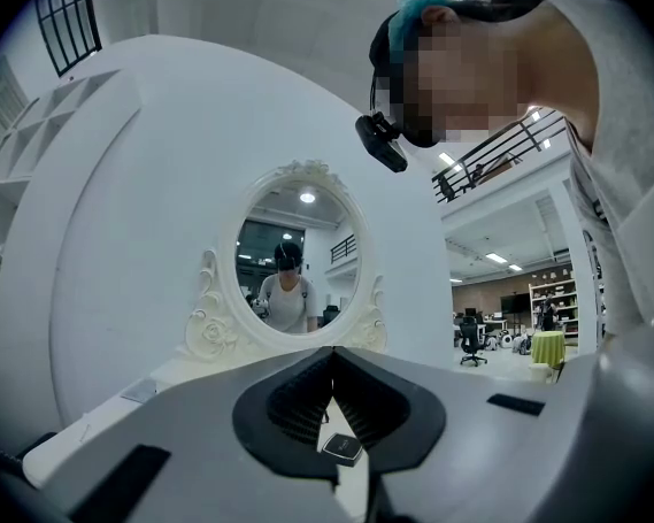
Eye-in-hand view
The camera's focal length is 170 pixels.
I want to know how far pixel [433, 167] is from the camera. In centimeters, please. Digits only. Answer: 410.4
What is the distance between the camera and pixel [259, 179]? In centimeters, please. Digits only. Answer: 55.1
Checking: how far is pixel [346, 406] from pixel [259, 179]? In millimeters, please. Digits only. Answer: 646
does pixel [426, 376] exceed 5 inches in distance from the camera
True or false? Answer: False.
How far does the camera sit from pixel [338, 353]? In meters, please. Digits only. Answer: 0.097
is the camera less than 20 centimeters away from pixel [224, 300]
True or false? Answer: False.
